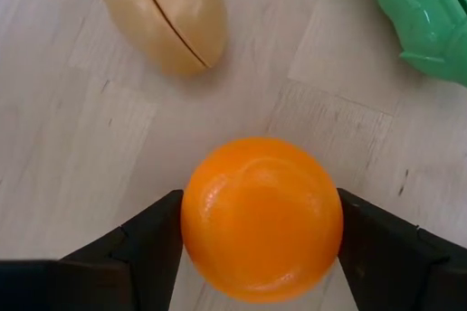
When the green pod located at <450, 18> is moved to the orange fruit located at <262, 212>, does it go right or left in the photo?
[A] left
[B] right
A
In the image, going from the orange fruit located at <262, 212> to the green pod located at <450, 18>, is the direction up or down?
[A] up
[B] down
A
